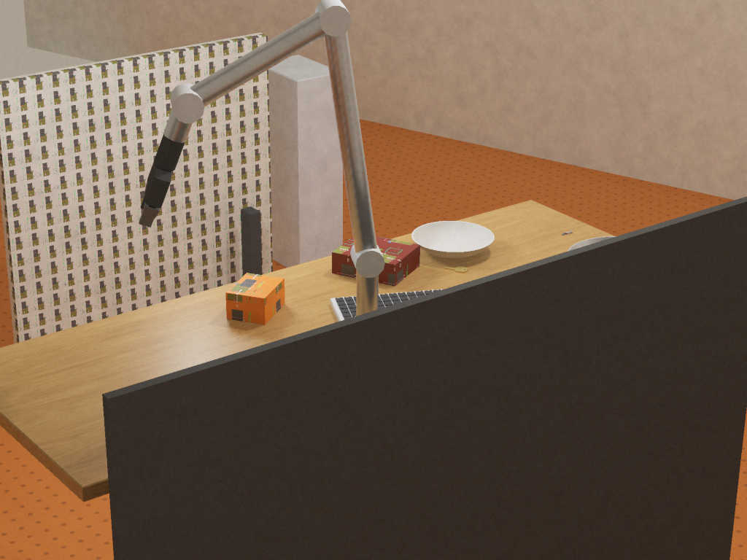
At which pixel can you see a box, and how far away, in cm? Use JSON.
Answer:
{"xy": [255, 298], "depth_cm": 323.9}

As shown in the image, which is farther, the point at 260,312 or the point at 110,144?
the point at 110,144

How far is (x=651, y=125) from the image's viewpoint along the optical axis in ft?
21.68

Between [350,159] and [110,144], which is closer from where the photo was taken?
[350,159]

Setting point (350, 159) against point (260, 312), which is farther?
point (260, 312)

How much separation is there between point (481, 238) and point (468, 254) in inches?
4.55

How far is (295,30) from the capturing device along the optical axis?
9.545ft

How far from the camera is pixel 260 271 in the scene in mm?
5029

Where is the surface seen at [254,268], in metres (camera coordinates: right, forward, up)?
(-0.372, 5.011, 0.035)

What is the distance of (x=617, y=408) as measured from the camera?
10.623 ft

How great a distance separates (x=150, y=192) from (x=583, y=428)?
3.213 feet

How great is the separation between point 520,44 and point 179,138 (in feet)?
13.42

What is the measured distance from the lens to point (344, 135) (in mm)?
3007

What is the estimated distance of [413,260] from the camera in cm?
349.9

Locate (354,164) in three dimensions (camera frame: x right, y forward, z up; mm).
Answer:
(-35, 3031, 218)

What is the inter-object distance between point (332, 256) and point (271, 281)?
0.22m

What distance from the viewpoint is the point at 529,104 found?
6.91 meters

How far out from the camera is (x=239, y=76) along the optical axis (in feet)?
9.53
